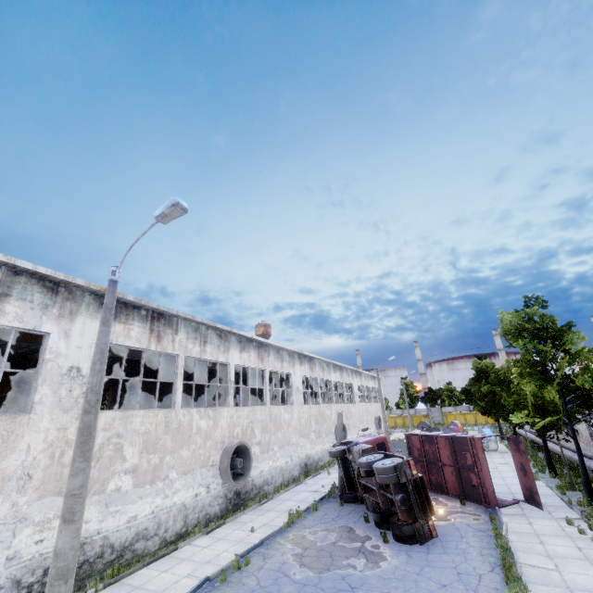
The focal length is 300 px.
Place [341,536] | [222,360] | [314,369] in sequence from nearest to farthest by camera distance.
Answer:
1. [341,536]
2. [222,360]
3. [314,369]

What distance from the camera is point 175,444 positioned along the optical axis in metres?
13.8

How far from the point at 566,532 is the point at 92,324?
20012 millimetres

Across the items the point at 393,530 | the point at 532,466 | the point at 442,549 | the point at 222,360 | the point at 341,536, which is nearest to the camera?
the point at 442,549

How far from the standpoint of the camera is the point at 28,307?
9.93m

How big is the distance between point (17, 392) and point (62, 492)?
10.2 metres

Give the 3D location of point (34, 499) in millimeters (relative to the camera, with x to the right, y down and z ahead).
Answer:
(-7980, 6200, 9039)

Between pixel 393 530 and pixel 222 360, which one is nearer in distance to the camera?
pixel 393 530

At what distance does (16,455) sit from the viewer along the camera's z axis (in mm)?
8883

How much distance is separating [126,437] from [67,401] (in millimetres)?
2784

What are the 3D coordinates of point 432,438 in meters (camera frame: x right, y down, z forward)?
(8.13, 8.51, 17.75)

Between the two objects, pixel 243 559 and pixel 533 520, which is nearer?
pixel 243 559

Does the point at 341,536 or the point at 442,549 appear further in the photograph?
the point at 341,536

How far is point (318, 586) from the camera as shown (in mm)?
8898

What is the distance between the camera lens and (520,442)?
1447 cm

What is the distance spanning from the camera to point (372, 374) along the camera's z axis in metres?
49.8

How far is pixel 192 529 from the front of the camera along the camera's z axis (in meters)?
13.2

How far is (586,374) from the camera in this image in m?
13.9

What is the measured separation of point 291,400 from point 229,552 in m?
13.4

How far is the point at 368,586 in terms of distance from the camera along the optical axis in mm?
8742

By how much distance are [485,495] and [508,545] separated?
16.4 ft

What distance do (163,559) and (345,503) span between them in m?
9.48

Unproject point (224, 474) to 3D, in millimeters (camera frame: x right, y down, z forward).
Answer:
(-3801, 9442, 15695)
